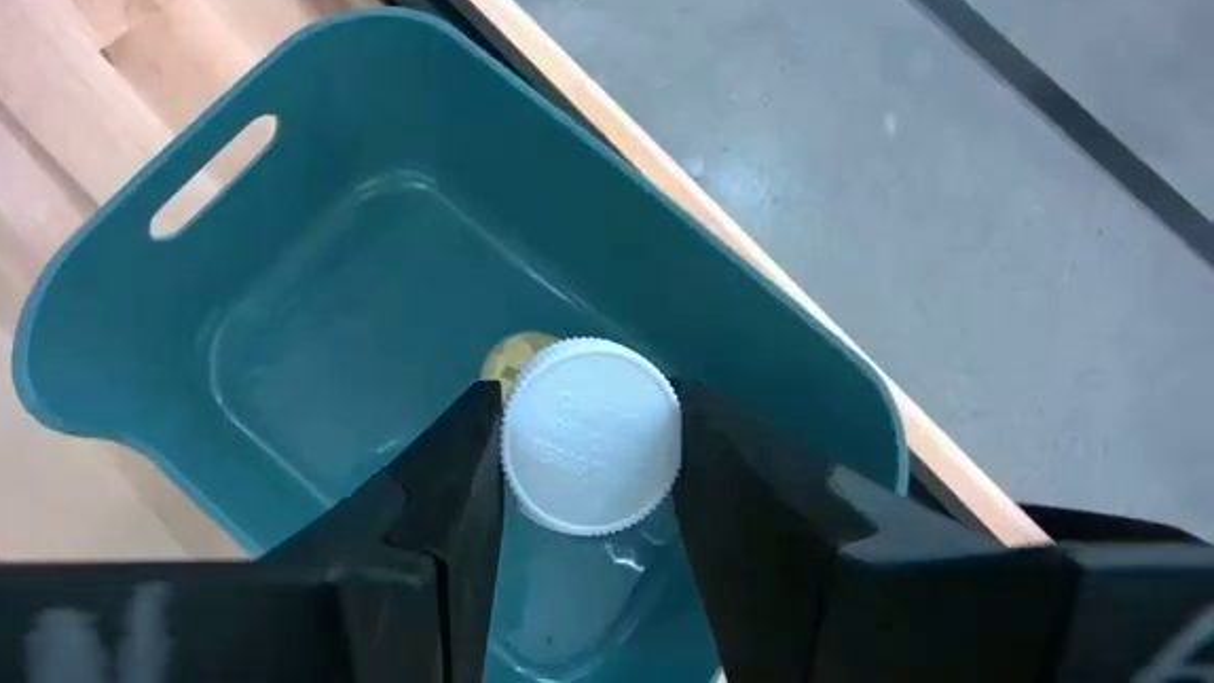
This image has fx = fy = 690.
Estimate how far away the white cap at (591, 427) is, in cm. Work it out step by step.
Actual span: about 2.7 cm
Opposite edges: (591, 339), (591, 536)
Span in the image = 536 - 339 = 197 px
Distance from the camera = focal length * actual span / span in the image = 690 * 2.7 / 197 = 9.5 cm
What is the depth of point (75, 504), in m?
0.225
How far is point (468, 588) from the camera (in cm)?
7.3
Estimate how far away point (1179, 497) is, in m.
1.053
